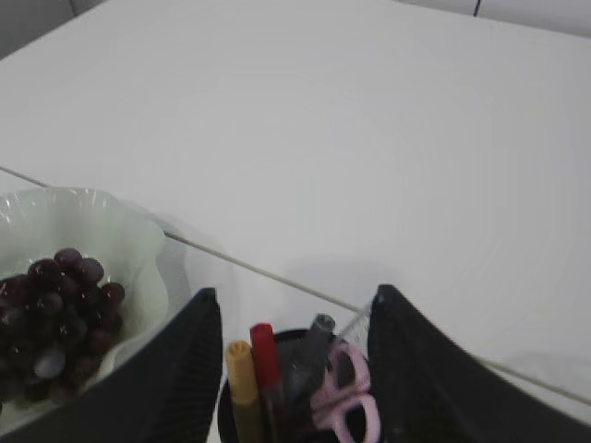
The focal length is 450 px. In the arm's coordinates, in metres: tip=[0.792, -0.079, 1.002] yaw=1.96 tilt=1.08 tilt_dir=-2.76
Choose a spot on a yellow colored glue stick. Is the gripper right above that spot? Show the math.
Yellow colored glue stick: pixel (242, 377)
Spot straight below the gripper: (288, 415)
Gap right in the picture ≈ -0.021 m
Gap up in the picture ≈ 0.011 m
Picture right, in the arm's axes = (cos(yaw), sin(yaw)) = (cos(1.96), sin(1.96)) = (-0.379, 0.925)
Picture up, in the arm's axes = (-sin(yaw), cos(yaw)) = (-0.925, -0.379)
Move = gap right · picture right + gap up · picture up = -0.021 · (-0.379, 0.925) + 0.011 · (-0.925, -0.379) = (-0.002, -0.024) m
Target = tip + move = (0.792, -0.079) + (-0.002, -0.024) = (0.790, -0.103) m
Length of the move = √((-0.002)² + (-0.024)²) = 0.024 m
Lined up (within 0.02 m)? 0.024 ≥ 0.02, so no
